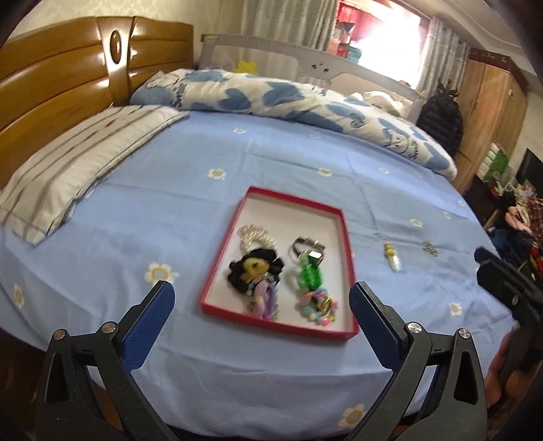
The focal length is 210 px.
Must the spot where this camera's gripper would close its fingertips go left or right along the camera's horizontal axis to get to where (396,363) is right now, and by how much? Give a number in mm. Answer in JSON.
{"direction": "right", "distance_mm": 52}

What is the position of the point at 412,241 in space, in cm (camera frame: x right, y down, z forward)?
(40.0, 4.8, 45.1)

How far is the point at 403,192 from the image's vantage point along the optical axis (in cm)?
64.0

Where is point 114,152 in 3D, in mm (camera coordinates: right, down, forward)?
(-407, -195, 450)

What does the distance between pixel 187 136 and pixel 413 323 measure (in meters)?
0.734

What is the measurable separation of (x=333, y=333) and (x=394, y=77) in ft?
8.882

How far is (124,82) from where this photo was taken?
71.2 cm

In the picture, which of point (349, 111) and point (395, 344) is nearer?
point (395, 344)

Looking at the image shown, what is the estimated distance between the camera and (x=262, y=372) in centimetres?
20.2

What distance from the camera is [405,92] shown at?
1186 millimetres

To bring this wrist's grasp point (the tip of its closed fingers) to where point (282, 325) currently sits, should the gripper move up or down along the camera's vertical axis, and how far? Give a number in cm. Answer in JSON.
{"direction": "down", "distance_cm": 8.9}

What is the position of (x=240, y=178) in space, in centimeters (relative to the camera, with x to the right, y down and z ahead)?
(-5.2, -10.8, 50.2)

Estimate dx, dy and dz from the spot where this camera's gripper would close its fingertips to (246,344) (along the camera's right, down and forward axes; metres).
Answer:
(-0.019, 0.114, 0.097)

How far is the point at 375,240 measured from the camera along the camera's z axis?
0.429 meters

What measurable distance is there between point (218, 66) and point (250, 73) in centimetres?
29.5

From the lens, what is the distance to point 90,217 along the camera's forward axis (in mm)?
320

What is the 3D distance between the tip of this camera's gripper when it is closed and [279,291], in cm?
17.9

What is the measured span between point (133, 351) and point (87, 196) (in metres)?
0.477

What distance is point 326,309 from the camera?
27.7 cm

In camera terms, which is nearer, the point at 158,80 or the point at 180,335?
the point at 180,335

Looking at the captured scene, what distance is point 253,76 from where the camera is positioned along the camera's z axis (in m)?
0.907

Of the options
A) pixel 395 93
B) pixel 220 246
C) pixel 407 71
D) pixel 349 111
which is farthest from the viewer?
pixel 407 71

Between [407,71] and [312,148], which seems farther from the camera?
[407,71]

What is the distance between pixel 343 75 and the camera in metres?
1.260

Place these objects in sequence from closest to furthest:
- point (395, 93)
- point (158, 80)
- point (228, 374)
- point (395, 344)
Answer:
point (395, 344)
point (228, 374)
point (158, 80)
point (395, 93)

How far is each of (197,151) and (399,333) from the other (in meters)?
0.617

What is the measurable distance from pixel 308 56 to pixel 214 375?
183.4cm
